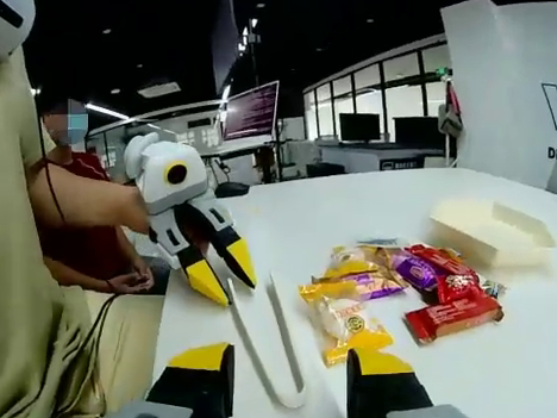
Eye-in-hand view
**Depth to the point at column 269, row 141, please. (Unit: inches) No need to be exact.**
about 35 inches

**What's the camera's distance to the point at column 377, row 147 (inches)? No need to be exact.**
about 94 inches

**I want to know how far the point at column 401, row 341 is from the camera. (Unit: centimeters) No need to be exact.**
about 15 centimeters

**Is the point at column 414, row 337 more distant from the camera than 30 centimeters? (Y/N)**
N

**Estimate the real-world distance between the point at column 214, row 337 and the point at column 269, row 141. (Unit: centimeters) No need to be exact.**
about 79 centimeters

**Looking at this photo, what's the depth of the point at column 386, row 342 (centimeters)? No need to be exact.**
about 15 centimeters

